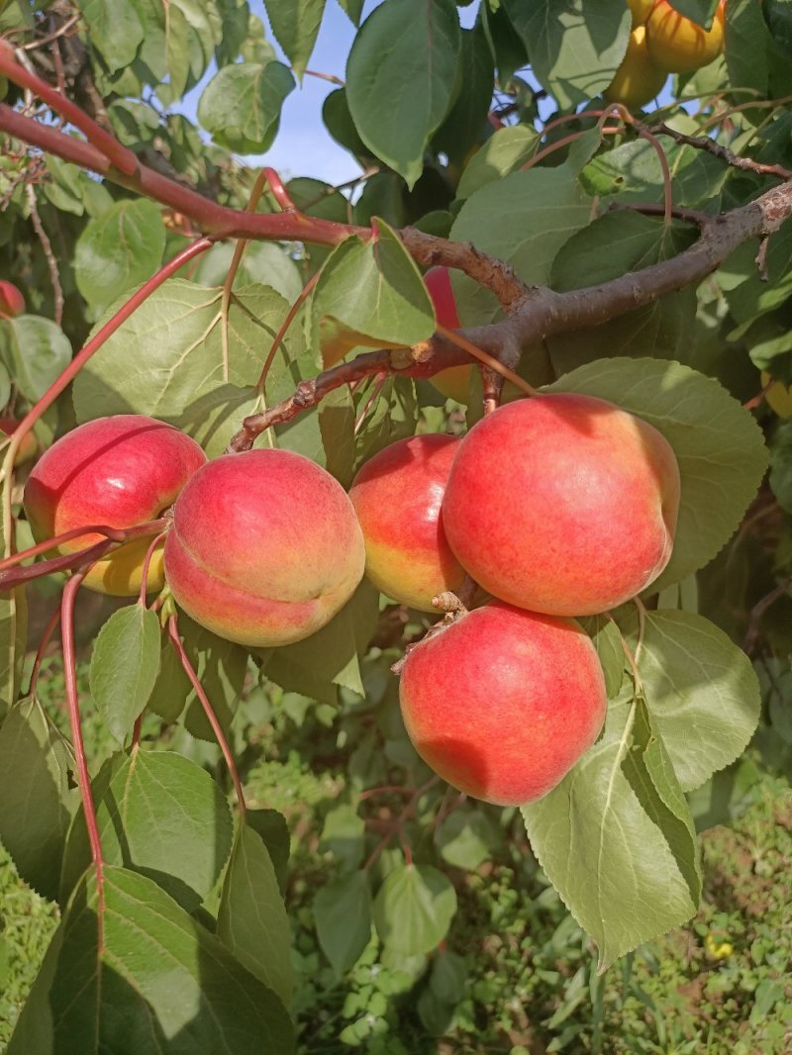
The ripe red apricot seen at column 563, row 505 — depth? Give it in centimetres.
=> around 27.7 cm
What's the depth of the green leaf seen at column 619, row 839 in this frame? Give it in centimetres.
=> around 31.3 cm
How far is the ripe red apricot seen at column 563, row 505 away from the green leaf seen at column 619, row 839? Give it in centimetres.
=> around 9.4 cm
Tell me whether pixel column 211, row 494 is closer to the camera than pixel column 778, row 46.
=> yep
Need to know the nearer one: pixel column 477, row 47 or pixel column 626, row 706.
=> pixel column 626, row 706
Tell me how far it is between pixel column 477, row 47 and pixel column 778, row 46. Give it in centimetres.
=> around 10.8 cm
